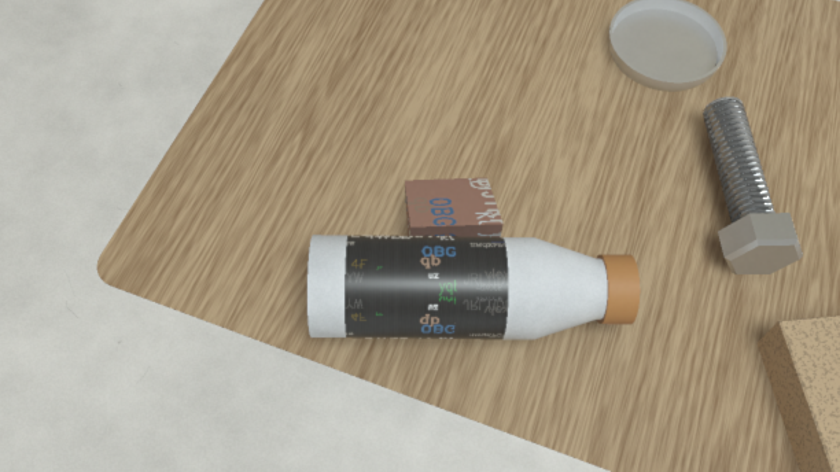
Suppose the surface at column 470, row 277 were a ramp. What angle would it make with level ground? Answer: Approximately 16 degrees.
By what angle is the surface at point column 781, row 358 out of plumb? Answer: Approximately 0 degrees.
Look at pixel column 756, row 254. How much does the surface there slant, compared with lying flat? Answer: Approximately 90 degrees.
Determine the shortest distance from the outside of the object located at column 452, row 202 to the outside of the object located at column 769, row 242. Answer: Approximately 10.0 centimetres.
